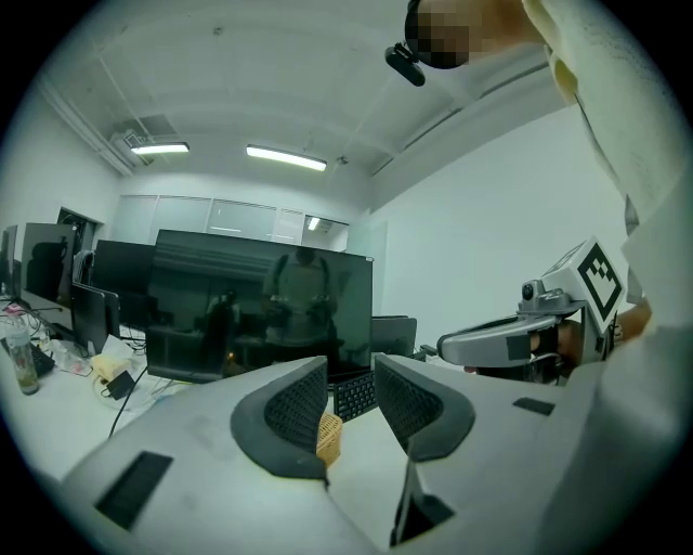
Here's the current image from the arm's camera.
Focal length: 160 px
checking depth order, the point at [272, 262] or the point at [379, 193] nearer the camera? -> the point at [272, 262]
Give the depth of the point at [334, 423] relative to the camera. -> ~26 centimetres
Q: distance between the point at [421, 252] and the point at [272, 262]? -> ~174 centimetres
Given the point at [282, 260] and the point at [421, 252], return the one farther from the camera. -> the point at [421, 252]
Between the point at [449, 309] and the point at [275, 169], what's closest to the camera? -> the point at [449, 309]
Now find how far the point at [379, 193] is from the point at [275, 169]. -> ~197 centimetres
